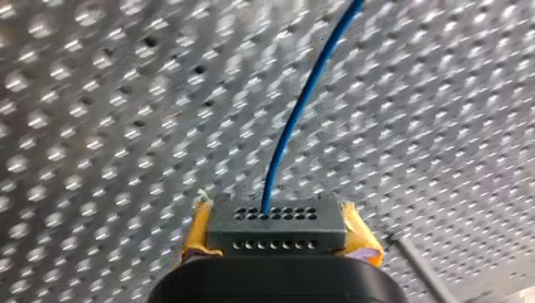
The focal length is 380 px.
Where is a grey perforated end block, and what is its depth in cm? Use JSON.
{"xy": [302, 229], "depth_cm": 11.0}
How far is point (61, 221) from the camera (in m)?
0.223
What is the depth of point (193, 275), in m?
0.079
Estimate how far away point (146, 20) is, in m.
0.180
